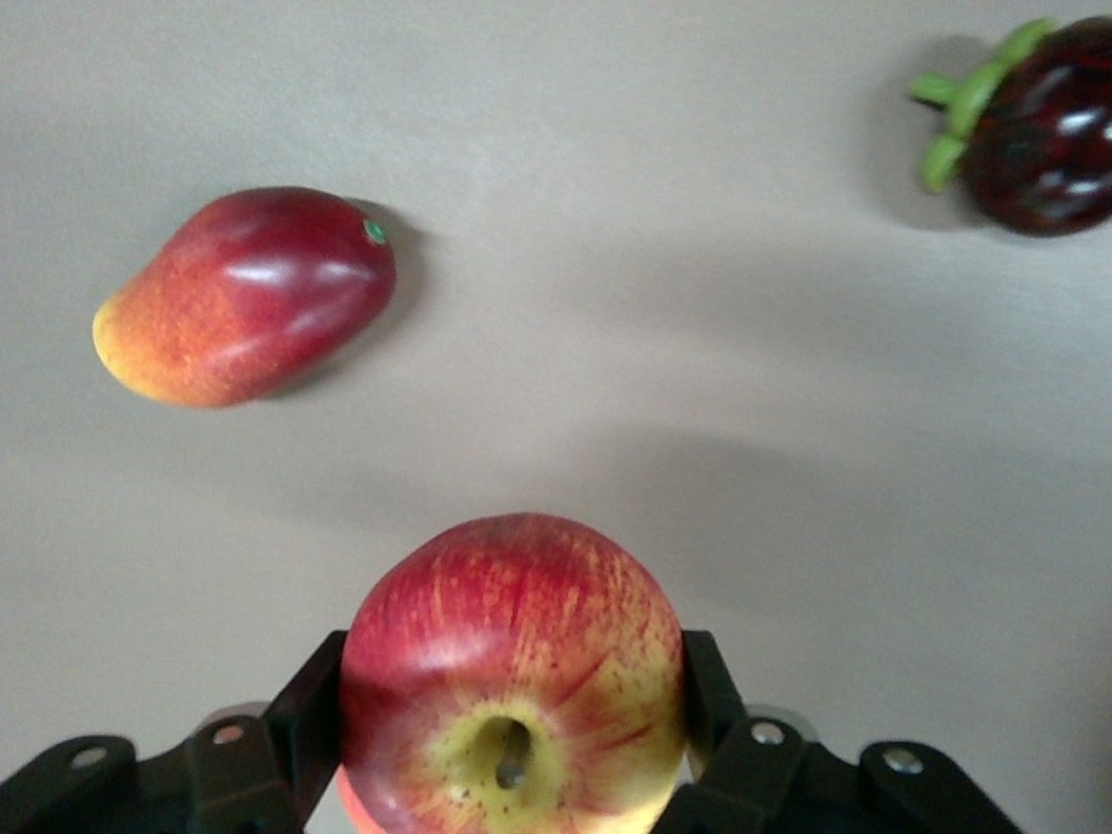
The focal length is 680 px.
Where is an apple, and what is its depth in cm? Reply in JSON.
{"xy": [511, 668], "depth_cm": 11.8}
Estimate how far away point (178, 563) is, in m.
0.324
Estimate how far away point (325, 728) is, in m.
0.133
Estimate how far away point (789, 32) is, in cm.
23.6
